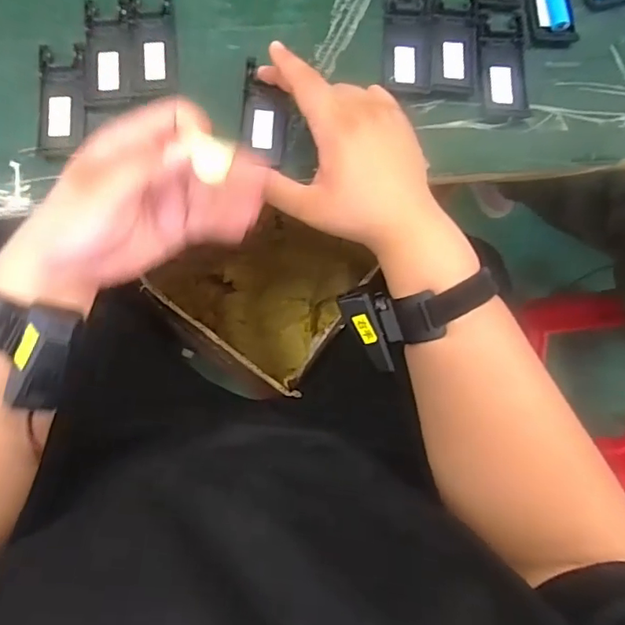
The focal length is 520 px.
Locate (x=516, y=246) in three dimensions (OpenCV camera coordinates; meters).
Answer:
(0.425, -0.143, 1.134)

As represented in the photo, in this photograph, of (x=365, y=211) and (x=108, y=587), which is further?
(x=365, y=211)

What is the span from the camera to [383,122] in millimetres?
379

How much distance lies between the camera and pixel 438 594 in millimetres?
297

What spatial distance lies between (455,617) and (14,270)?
1.048ft

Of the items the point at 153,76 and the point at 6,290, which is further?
the point at 153,76

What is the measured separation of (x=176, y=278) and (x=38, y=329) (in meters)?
0.78

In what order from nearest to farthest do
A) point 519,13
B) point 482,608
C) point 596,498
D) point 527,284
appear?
1. point 482,608
2. point 596,498
3. point 519,13
4. point 527,284

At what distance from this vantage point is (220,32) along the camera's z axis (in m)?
0.43

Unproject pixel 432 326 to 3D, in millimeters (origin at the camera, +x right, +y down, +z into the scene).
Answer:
(84, 9, 382)

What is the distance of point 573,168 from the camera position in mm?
429

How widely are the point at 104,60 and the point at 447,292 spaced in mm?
340

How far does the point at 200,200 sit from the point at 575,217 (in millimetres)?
678

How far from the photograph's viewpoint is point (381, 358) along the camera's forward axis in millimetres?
425

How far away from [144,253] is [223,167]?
0.09 meters

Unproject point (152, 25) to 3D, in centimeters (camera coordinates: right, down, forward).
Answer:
(-13.9, -25.2, 42.4)

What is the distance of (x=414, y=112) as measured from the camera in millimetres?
445

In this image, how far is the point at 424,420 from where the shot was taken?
16.75 inches

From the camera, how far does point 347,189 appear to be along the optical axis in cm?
37.5

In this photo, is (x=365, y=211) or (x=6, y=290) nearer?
(x=6, y=290)

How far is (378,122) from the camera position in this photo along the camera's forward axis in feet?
1.24

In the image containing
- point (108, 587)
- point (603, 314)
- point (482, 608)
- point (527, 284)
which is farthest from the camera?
point (527, 284)

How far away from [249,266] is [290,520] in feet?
2.56
